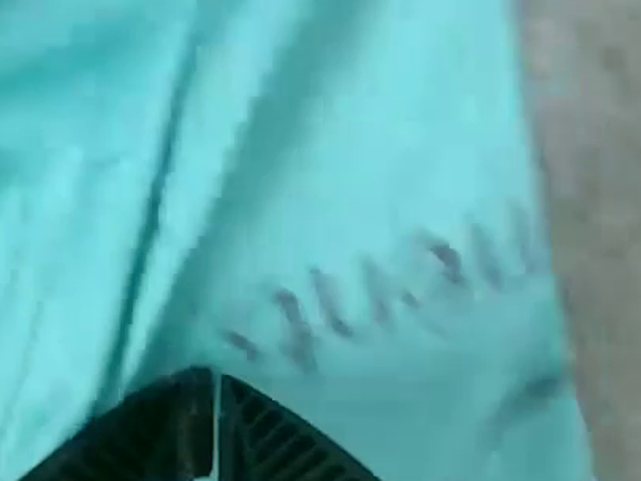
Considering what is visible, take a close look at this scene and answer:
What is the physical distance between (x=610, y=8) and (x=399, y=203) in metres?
0.051

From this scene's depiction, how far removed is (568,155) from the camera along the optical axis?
0.142 meters

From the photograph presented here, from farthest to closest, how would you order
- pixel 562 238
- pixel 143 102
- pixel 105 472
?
pixel 562 238 > pixel 143 102 > pixel 105 472

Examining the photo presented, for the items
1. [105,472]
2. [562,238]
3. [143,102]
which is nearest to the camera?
[105,472]

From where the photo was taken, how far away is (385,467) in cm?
14.0

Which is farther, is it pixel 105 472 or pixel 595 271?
pixel 595 271

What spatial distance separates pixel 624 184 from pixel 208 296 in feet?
0.275

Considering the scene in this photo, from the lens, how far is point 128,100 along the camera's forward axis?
0.119m

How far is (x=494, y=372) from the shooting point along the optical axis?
14.0 centimetres

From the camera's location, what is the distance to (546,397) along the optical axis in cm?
14.4

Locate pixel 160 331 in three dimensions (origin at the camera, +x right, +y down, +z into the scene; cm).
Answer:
(-2.9, 1.7, 12.7)

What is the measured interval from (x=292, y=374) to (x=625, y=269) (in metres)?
0.072

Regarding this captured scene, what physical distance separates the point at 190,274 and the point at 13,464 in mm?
50

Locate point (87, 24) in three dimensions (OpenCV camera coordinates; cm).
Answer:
(-3.8, -3.5, 11.6)

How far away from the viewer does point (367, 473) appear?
0.337 ft

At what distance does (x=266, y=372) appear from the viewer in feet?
0.434

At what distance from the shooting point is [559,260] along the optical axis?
0.146 metres

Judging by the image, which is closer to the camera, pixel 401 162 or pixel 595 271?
pixel 401 162

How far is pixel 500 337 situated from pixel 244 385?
0.050 m

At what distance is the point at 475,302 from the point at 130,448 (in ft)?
0.225

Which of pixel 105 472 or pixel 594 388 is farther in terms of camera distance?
pixel 594 388

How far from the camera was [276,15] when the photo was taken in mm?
119

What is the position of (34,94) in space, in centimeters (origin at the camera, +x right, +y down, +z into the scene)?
(-4.8, -2.5, 11.8)
